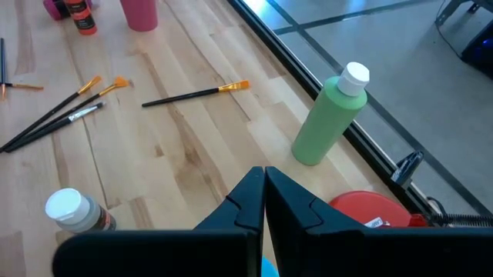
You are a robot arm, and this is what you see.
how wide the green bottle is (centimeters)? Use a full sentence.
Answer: In reality, the green bottle is 4.6cm wide.
